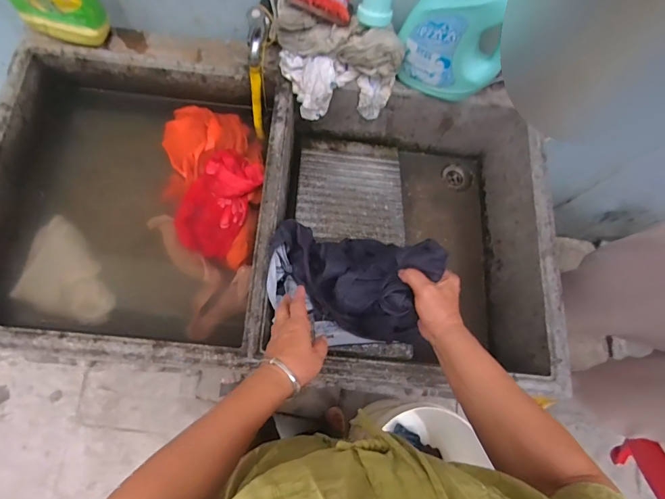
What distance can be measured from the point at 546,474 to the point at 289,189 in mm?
621

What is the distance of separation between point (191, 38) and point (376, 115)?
1.279 feet

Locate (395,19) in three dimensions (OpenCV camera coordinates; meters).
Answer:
(0.107, -0.400, 0.683)

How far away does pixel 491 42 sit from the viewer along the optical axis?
666 millimetres

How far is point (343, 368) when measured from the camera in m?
0.585

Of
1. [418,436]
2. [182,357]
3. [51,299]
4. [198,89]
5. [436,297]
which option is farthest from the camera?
[418,436]

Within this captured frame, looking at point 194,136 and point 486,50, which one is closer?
point 486,50

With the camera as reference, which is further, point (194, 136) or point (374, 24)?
point (194, 136)

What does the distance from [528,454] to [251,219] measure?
0.541m

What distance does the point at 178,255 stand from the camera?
0.717 m

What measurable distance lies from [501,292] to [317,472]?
61.8cm

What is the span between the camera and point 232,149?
77.1 centimetres

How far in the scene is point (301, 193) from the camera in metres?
0.783

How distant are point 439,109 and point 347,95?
0.620 ft

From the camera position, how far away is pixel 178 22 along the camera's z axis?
730 millimetres

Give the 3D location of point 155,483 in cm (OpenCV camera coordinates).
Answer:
(-14.4, 19.0, 30.7)

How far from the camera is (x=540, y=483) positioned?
376mm

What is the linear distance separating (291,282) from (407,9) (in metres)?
0.504

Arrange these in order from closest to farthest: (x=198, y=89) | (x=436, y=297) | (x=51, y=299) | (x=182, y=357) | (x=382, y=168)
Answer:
(x=436, y=297) < (x=182, y=357) < (x=51, y=299) < (x=198, y=89) < (x=382, y=168)

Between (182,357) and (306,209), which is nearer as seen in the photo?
(182,357)

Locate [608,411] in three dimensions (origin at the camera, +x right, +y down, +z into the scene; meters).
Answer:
(0.610, 0.360, 0.903)

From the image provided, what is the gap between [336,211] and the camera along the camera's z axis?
30.43 inches

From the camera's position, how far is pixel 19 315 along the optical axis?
62.5cm
